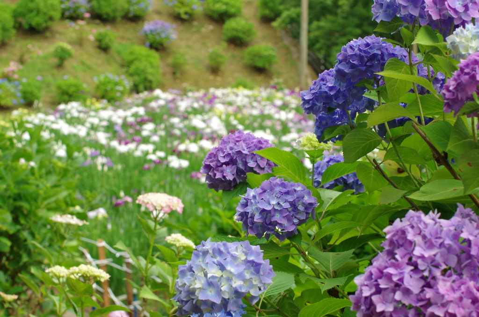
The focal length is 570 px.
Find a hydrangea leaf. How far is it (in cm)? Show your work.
Position in the image: (285, 163)
Edge pixels: (262, 149), (307, 179)
Apparent size = √((307 − 262)² + (179 − 149)²) = 54 px
Physical size ≈ 10.8 cm
Depth = focal length × physical size / apparent size = 570 × 10.8 / 54 = 114.0 cm
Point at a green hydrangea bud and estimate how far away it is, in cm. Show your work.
Position in the image: (311, 143)
Edge pixels: (296, 140), (330, 146)
Apparent size = √((330 − 296)² + (146 − 140)²) = 35 px
Physical size ≈ 7.6 cm
Depth = focal length × physical size / apparent size = 570 × 7.6 / 35 = 123.8 cm
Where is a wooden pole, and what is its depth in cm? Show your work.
Position in the image: (104, 269)
Edge pixels: (100, 239), (106, 305)
Apparent size = √((106 − 100)² + (305 − 239)²) = 66 px
Physical size ≈ 25.4 cm
Depth = focal length × physical size / apparent size = 570 × 25.4 / 66 = 219.4 cm
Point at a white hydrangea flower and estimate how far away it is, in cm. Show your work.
Position in the image: (68, 219)
Edge pixels: (50, 217), (87, 223)
Apparent size = √((87 − 50)² + (223 − 217)²) = 37 px
Physical size ≈ 11.5 cm
Depth = focal length × physical size / apparent size = 570 × 11.5 / 37 = 177.2 cm
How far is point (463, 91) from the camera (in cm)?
86.5
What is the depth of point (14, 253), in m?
2.125
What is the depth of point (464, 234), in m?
0.830
